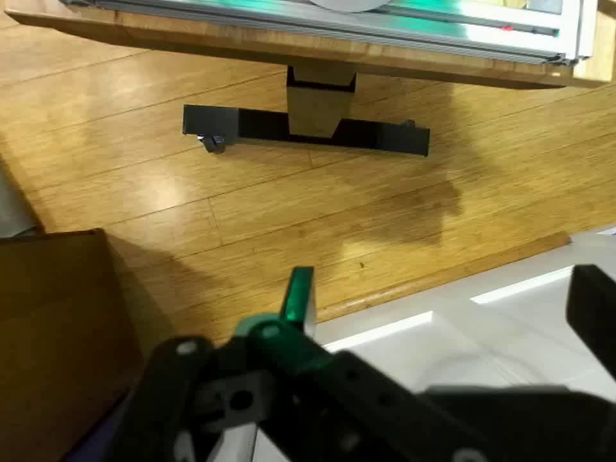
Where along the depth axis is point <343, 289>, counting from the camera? 1.32 meters
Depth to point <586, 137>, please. 1.32 meters
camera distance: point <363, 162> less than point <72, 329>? No
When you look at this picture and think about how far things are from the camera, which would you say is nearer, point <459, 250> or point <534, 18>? Point <534, 18>
